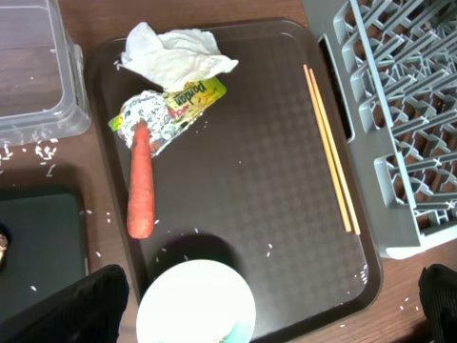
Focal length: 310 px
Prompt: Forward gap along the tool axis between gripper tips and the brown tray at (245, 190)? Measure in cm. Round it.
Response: 27 centimetres

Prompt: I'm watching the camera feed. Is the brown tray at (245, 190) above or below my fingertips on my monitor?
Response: Above

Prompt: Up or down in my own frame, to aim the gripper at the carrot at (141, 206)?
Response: Down

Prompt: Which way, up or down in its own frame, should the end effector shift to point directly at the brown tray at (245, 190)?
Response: Down

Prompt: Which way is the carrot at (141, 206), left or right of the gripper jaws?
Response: Left

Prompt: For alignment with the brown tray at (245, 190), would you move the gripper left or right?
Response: Left

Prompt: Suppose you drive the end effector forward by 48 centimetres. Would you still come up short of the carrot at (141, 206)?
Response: No

